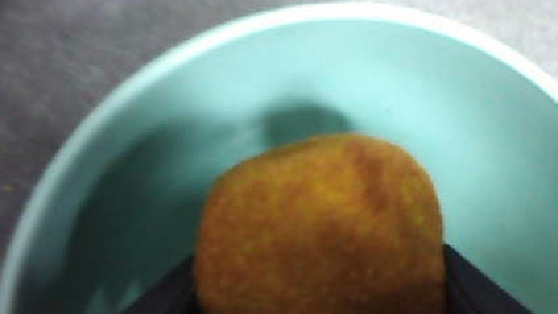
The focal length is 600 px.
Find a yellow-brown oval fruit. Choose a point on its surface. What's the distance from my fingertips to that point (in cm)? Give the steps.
Where the fingertips would meet: at (330, 266), depth ≈ 12.3 cm
Yellow-brown oval fruit: at (319, 260), depth ≈ 10.1 cm
Ahead = object depth − fingertip depth = 10.1 − 12.3 = -2.2 cm
Right of the fingertips ≈ -0.2 cm
Down from the fingertips ≈ -0.6 cm
Total distance = √(ahead² + right² + down²) = √((-2.2)² + (-0.2)² + (-0.6)²) = 2.3 cm
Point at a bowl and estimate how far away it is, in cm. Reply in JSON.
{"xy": [545, 207], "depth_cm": 13.6}
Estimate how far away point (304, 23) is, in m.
0.12
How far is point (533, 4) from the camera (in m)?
0.18
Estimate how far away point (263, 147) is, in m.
0.15
